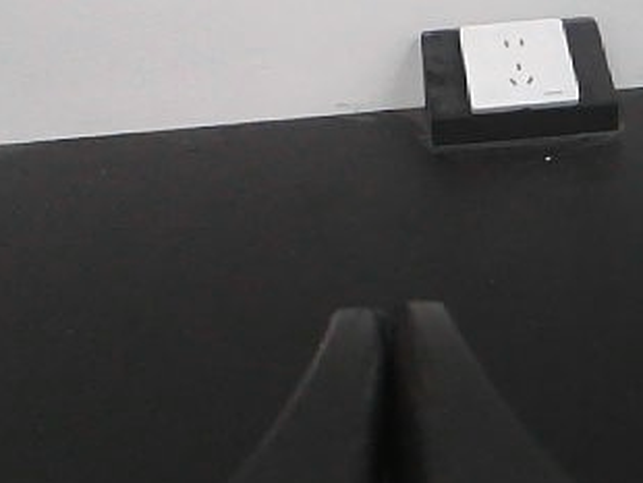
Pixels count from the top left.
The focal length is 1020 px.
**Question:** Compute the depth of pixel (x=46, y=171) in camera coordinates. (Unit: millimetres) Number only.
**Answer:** 817

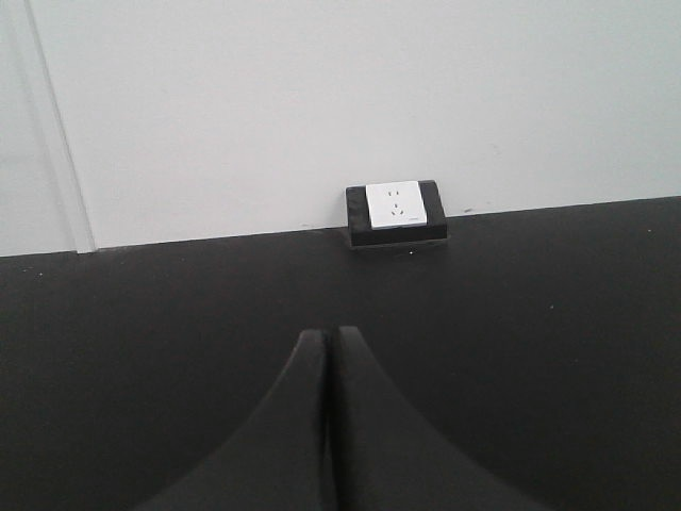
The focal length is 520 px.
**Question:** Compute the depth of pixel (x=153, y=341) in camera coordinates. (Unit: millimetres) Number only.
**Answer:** 588

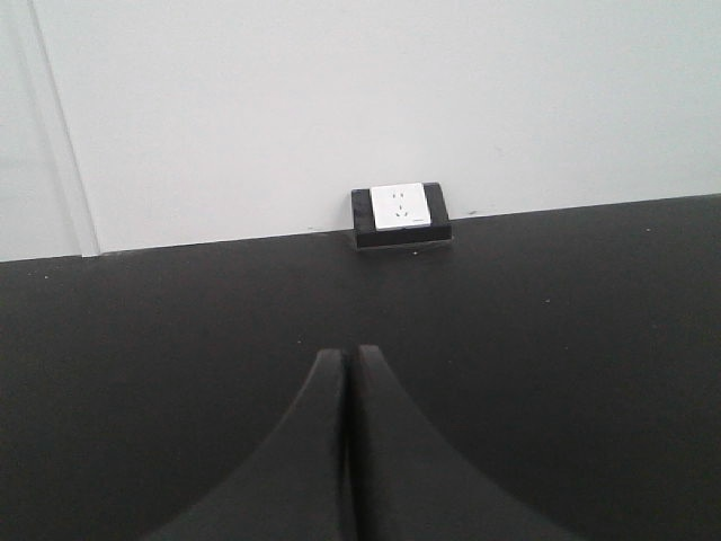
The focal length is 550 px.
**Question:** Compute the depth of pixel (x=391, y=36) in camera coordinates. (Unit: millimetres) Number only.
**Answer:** 810

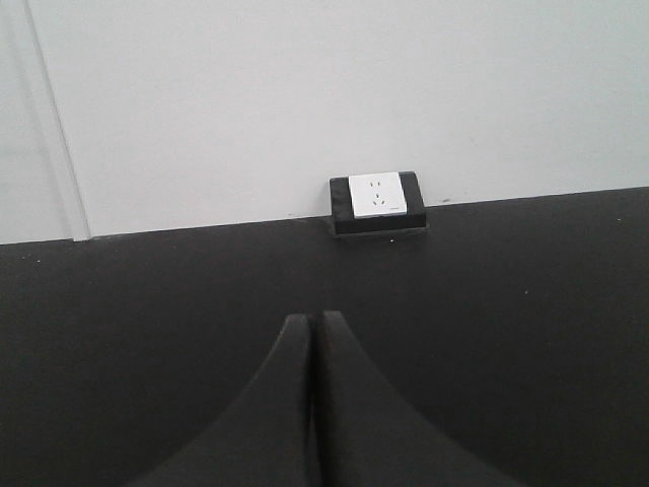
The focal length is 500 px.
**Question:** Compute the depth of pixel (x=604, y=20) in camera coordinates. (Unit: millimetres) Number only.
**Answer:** 764

